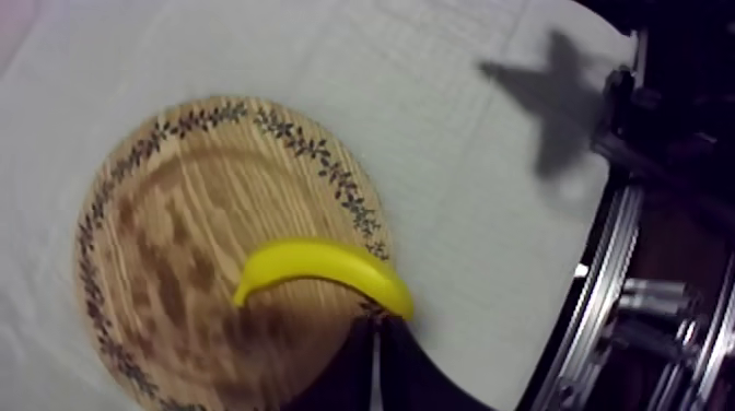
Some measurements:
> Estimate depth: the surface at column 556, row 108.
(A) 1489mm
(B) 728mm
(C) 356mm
(C) 356mm
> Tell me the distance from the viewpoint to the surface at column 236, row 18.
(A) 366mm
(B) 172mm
(A) 366mm
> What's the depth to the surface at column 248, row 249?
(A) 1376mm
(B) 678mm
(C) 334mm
(C) 334mm
